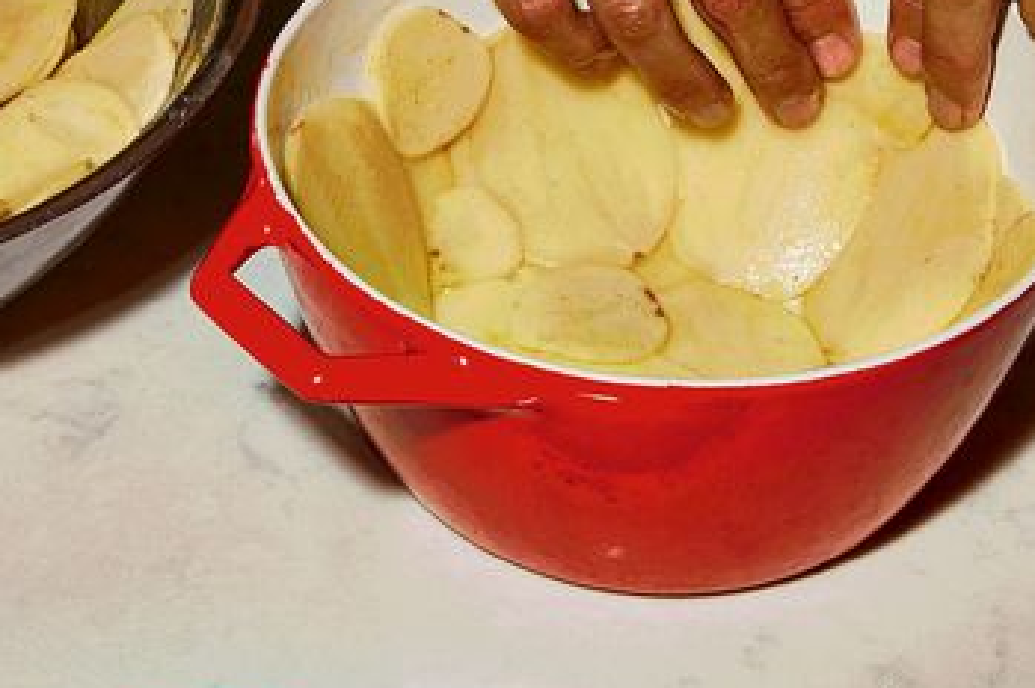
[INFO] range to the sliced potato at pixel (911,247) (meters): 1.018
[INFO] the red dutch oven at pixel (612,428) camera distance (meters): 0.902
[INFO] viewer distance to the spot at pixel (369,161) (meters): 1.001
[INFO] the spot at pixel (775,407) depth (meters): 0.900
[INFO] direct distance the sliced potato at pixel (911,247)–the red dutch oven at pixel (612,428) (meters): 0.145
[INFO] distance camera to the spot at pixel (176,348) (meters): 1.040
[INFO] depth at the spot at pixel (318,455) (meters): 1.013
